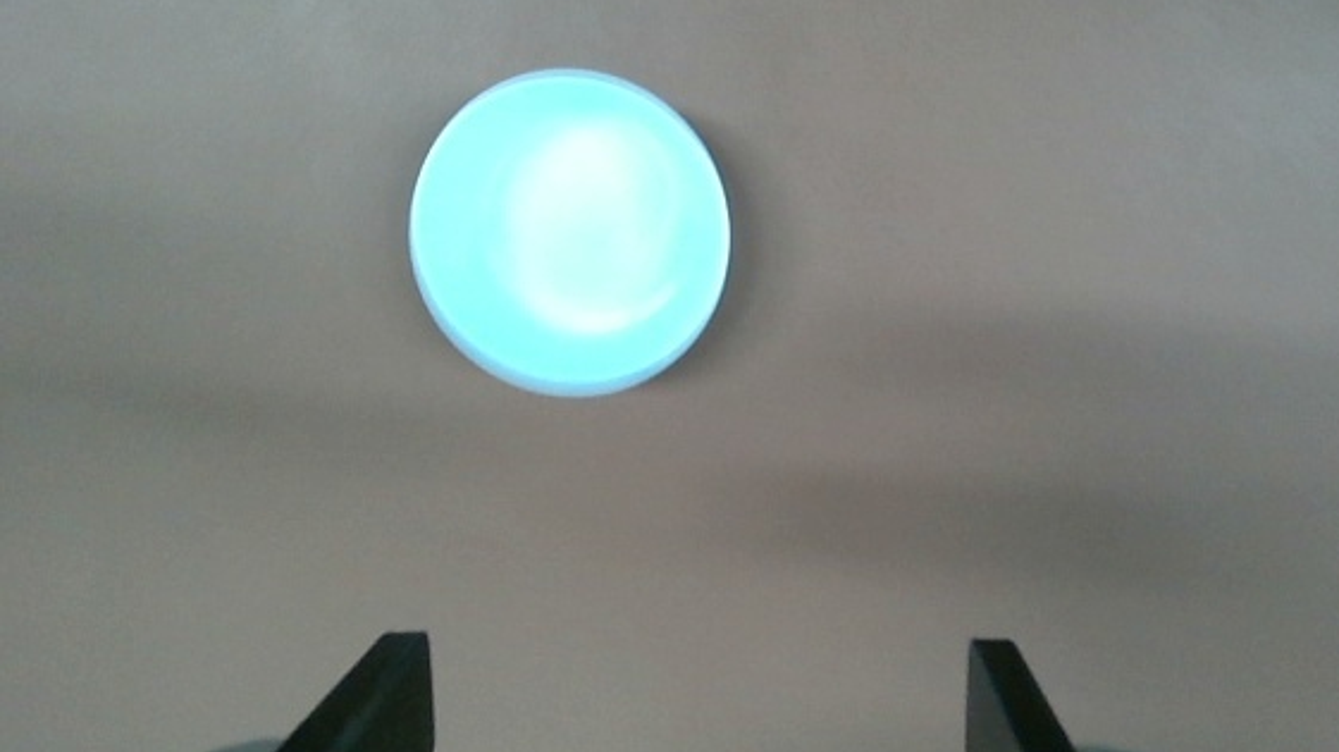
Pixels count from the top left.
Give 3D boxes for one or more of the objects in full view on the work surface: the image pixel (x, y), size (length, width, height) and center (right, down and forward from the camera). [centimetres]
light blue round disc: [571, 230], [12.2, 11.8, 3.6], [-3.7, -5.8, 37.7] cm

